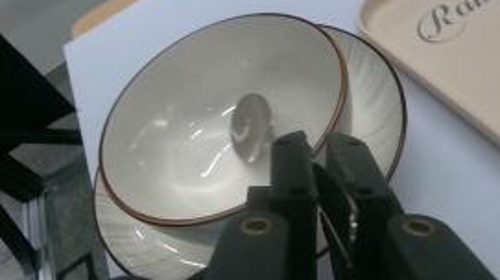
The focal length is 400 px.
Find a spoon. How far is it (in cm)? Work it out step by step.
Position in the image: (251, 120)
Opposite edges: (252, 94), (252, 161)
Size in pixels = 161 - 94 = 67 px
Actual size ≈ 3.5 cm
Depth = focal length · actual size / size in pixels = 400 · 3.5 / 67 = 20.9 cm
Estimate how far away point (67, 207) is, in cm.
125.9
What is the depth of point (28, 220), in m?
1.252
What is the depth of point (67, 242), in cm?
116.9
